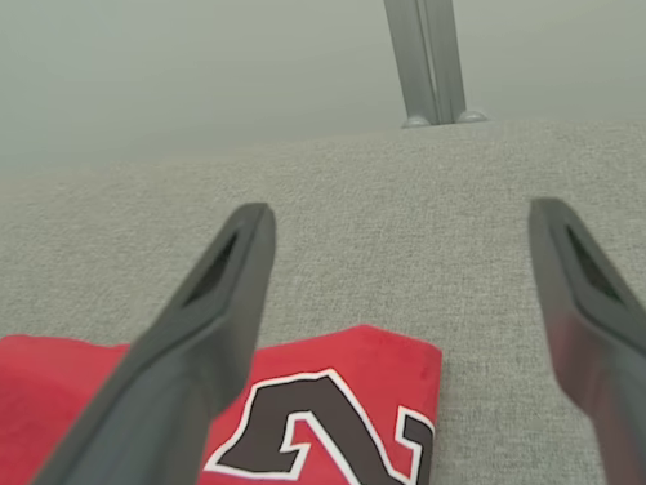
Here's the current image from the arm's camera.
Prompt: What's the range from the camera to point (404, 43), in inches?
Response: 28.4 in or so.

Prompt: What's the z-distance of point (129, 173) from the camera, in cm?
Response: Point (129, 173) sits about 50.8 cm away.

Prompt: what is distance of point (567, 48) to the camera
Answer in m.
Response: 0.671 m or so.

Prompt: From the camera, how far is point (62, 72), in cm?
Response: Its depth is about 87.4 cm.

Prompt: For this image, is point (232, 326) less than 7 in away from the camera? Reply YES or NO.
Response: YES

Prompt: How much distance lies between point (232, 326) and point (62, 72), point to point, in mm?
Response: Roughly 891 mm in a straight line.

